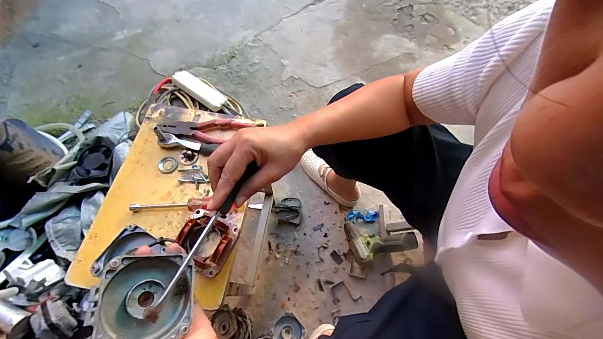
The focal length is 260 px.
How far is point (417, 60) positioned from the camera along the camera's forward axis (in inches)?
45.54

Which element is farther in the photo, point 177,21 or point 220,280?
point 177,21

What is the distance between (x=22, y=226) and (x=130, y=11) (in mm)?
1073

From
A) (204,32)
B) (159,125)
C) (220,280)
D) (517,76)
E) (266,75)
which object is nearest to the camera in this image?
(517,76)

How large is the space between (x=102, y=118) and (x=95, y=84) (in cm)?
17.3

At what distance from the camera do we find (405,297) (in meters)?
0.44

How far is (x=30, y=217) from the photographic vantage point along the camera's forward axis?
72.6 centimetres

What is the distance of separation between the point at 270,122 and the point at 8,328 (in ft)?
2.96

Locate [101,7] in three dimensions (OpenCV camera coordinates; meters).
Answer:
(-0.967, -0.784, 1.252)

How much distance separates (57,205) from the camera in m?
0.76

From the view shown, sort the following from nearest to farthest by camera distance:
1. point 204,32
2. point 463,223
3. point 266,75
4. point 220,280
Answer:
point 463,223
point 220,280
point 266,75
point 204,32

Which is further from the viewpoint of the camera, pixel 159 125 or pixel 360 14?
pixel 360 14

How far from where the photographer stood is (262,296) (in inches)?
30.59

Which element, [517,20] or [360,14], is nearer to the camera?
[517,20]

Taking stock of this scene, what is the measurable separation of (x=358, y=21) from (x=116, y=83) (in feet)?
3.76

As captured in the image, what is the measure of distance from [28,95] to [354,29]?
1416 millimetres

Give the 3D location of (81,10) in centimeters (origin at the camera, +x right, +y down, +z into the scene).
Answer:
(-104.8, -75.8, 123.5)

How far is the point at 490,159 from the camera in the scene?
25.7 centimetres

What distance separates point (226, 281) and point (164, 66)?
1.11 m

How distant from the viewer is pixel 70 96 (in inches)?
41.14

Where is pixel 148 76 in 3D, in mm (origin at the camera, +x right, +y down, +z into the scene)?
(-670, -407, 1136)

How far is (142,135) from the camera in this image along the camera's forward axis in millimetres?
484

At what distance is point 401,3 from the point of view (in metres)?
1.34
